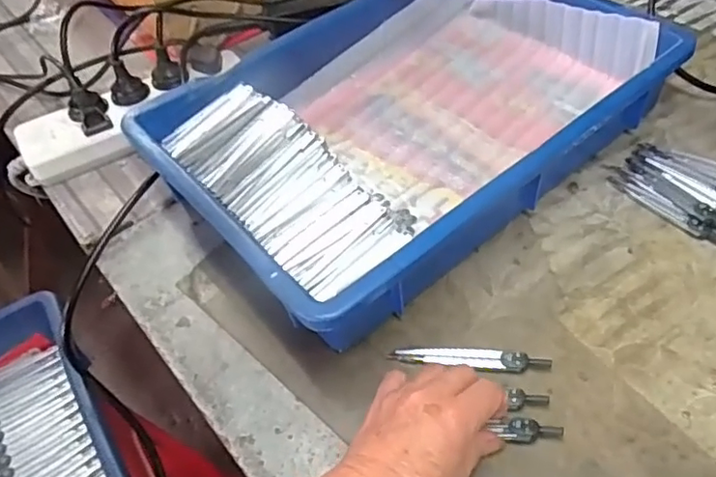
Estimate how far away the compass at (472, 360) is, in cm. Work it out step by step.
Edges: (389, 353), (552, 364)
Real span ≈ 11.7 cm
Span in the image = sqrt((552 - 389)^2 + (364 - 353)^2) = 163 px
Focal length ≈ 600 px
Distance from the camera = focal length * real span / span in the image = 600 * 11.7 / 163 = 43.1 cm
